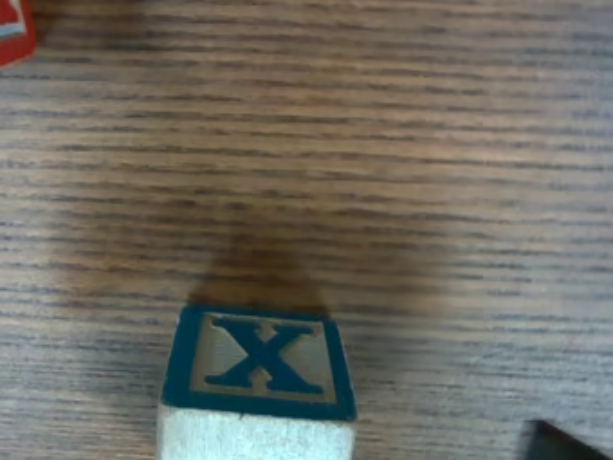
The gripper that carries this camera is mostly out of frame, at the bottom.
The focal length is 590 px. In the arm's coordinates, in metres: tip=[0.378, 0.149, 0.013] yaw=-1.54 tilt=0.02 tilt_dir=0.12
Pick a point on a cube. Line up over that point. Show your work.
Cube: pixel (258, 404)
Where the gripper would land: (245, 448)
Gap right in the image ≈ 0.002 m
Gap up in the image ≈ 0.012 m
Image right, in the arm's axes = (cos(yaw), sin(yaw)) = (cos(-1.54), sin(-1.54)) = (0.031, -1.000)
Image up, in the arm's axes = (-sin(yaw), cos(yaw)) = (1.000, 0.031)
Move = gap right × image right + gap up × image up = 0.002 × (0.031, -1.000) + 0.012 × (1.000, 0.031) = (0.012, -0.002) m
New position = tip + move = (0.378, 0.149) + (0.012, -0.002) = (0.390, 0.147) m
Length of the move = √(0.012² + (-0.002)²) = 0.012 m
Already lined up (within 0.02 m)? 0.012 < 0.02, so yes
